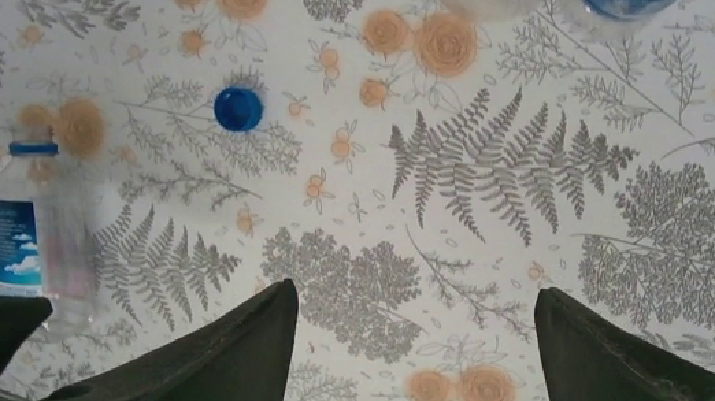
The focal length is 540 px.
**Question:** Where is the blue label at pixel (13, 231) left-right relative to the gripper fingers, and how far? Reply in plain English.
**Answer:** My estimate is 28.8 centimetres left.

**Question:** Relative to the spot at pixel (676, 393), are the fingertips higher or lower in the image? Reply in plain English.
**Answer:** The fingertips are higher in the image.

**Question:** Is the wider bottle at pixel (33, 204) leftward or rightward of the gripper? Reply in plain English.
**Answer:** Left for the wider bottle at pixel (33, 204).

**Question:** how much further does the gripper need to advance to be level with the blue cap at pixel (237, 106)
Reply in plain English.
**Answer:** Around 22.7 centimetres to go.

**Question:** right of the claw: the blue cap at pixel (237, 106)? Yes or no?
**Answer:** no

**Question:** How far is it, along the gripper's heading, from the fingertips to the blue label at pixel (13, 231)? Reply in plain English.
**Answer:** Close to 15.7 centimetres.

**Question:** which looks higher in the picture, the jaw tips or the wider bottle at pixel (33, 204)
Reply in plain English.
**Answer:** The wider bottle at pixel (33, 204) is higher in the picture.

